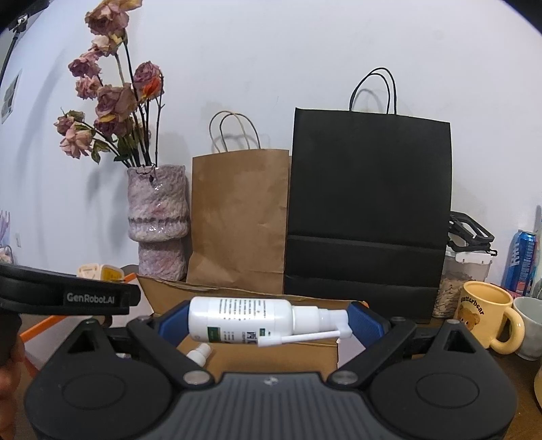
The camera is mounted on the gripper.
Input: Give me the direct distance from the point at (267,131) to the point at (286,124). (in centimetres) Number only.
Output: 4.0
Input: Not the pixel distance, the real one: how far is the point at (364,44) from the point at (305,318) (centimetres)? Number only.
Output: 53.6
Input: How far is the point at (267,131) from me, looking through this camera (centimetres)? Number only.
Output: 46.4
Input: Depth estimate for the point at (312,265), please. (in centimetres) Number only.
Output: 38.1
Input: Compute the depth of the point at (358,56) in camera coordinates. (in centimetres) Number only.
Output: 37.9
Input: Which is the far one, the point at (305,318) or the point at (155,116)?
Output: point at (155,116)
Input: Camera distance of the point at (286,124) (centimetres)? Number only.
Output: 45.1
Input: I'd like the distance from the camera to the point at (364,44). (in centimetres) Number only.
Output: 36.8
